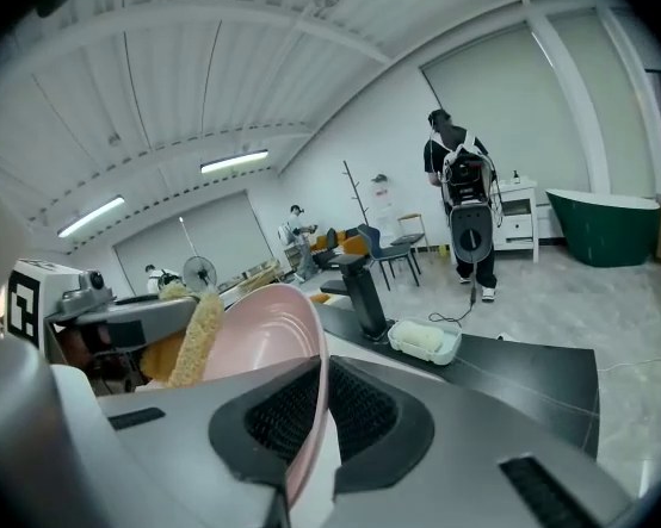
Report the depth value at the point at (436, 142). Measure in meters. 1.125 meters
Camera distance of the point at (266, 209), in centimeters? 458.6 centimeters
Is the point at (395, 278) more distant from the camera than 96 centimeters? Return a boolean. True
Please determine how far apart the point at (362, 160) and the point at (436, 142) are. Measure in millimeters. 1910 millimeters
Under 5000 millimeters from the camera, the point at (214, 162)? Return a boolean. True
